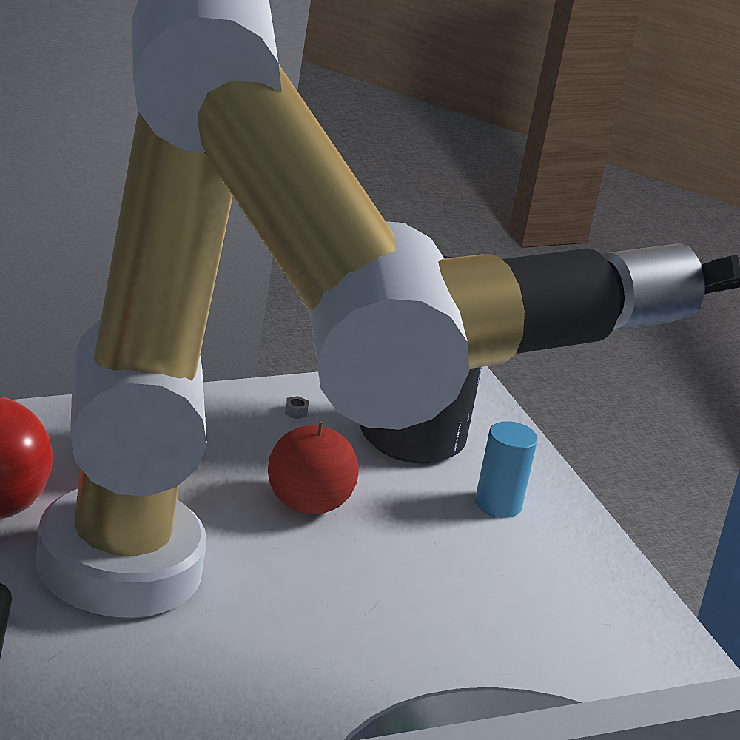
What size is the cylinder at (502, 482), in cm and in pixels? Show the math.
Physical size ≈ 6.6 cm
Opposite edges: (495, 516), (516, 422)
Size in pixels = √((516 - 495)² + (516 - 422)²) = 96 px
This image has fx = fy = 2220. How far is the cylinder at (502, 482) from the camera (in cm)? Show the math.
Distance from the camera = focal length × physical size / size in pixels = 2220 × 6.6 / 96 = 152.6 cm
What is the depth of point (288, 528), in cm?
149.3
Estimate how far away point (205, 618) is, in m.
1.396
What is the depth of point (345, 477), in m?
1.487
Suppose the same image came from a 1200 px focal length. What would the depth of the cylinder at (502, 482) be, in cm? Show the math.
Distance from the camera = focal length × physical size / size in pixels = 1200 × 6.6 / 96 = 82.5 cm
